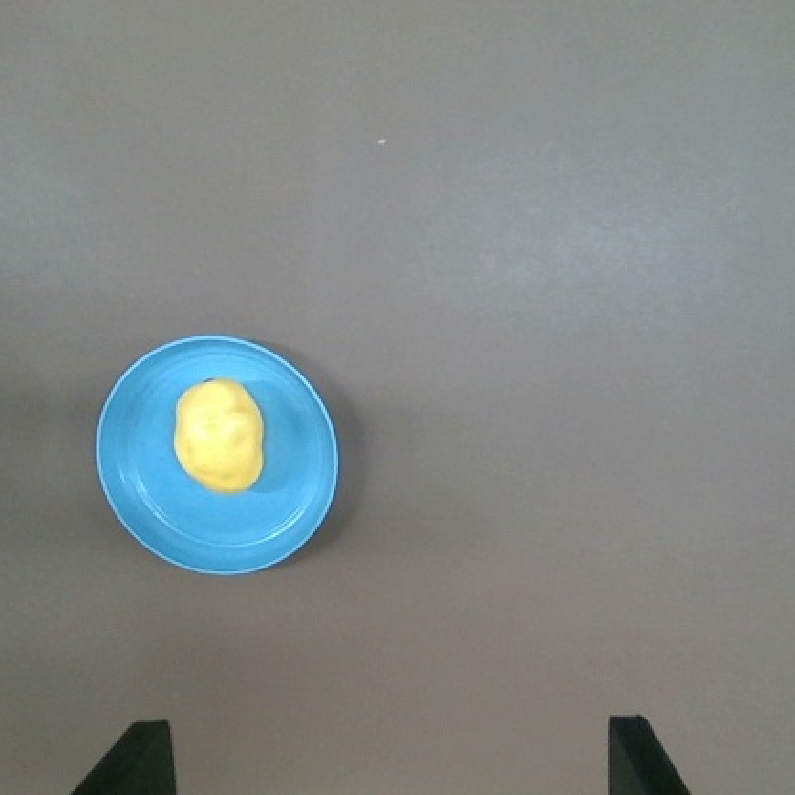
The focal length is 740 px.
How should I move — left/right, up/down — so the gripper aims at the potato in mm? A rough figure will do.
Answer:
152 left; 35 up
Project the fingertip-to-potato vector onto the approach axis: how long is it in mm? A rough figure will do. Digits only.
Answer:
406
